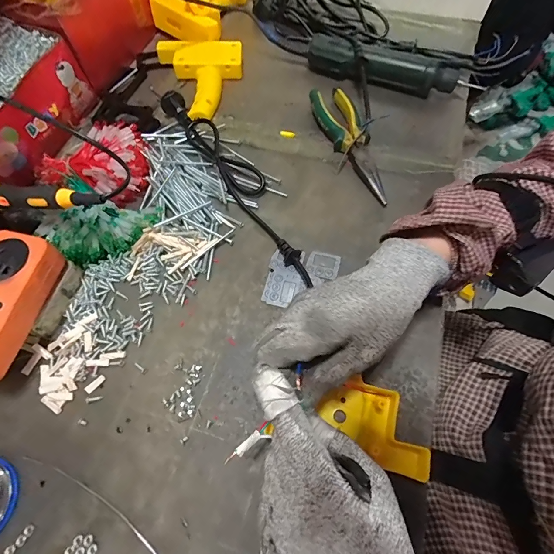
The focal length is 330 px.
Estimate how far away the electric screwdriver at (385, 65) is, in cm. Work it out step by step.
Opposite edges: (306, 50), (462, 83)
True size parallel to the image plane ≈ 23.1 cm
Apparent size = √((462 − 306)² + (83 − 50)²) = 159 px
Depth = focal length × true size ÷ apparent size = 330 × 23.1 ÷ 159 = 47.9 cm
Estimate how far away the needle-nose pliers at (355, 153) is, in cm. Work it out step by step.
Opposite edges: (332, 96), (386, 205)
True size parallel to the image plane ≈ 15.5 cm
Apparent size = √((386 − 332)² + (205 − 96)²) = 122 px
Depth = focal length × true size ÷ apparent size = 330 × 15.5 ÷ 122 = 41.9 cm
